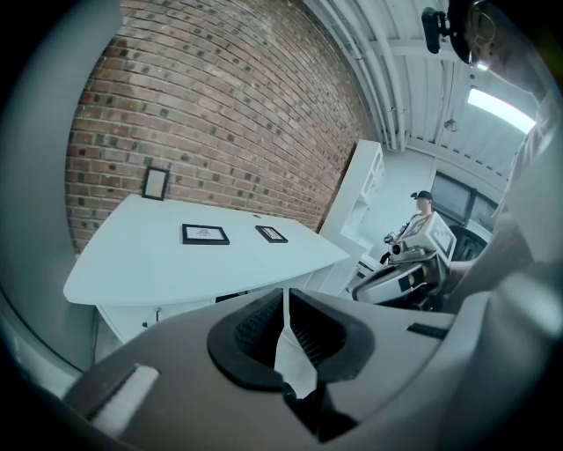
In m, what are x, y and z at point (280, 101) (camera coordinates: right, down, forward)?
(-0.024, -0.789, 0.680)

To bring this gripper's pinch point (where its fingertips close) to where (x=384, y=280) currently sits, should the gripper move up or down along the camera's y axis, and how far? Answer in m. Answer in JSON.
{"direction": "down", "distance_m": 0.022}

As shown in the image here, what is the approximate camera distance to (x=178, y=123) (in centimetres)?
43.6

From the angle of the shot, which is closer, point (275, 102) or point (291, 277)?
point (291, 277)

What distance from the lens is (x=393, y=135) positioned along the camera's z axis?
1.528 meters

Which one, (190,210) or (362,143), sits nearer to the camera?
(190,210)

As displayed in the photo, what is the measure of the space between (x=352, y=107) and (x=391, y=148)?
4.977ft

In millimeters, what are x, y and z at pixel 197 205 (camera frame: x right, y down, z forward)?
(-470, -101, 649)

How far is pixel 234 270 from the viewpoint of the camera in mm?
341

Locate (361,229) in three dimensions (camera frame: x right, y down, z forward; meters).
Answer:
(1.483, 0.098, 2.325)

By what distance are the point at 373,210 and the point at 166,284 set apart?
280.3cm

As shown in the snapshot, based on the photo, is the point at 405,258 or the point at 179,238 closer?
the point at 405,258

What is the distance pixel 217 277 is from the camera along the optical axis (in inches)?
11.66

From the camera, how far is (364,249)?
127.9 cm

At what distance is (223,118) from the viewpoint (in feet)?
1.818

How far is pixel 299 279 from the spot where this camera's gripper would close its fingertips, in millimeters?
685

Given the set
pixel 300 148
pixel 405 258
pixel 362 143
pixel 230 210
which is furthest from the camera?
pixel 362 143

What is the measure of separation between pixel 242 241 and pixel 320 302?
46.8 cm

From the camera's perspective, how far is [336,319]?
0.055 metres

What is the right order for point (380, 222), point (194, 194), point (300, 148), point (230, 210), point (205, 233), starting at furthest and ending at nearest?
point (380, 222) → point (300, 148) → point (230, 210) → point (194, 194) → point (205, 233)

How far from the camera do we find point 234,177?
0.756 meters

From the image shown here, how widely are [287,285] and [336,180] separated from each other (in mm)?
1310

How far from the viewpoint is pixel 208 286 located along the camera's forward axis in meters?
0.259

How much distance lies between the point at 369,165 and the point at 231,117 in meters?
1.415

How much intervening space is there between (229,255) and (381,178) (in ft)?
7.710

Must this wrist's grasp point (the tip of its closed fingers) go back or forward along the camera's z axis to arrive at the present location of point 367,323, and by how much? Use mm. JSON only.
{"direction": "back", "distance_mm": 65}

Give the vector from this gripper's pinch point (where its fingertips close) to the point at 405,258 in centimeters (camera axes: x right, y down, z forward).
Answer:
(20.0, 0.5, 6.7)
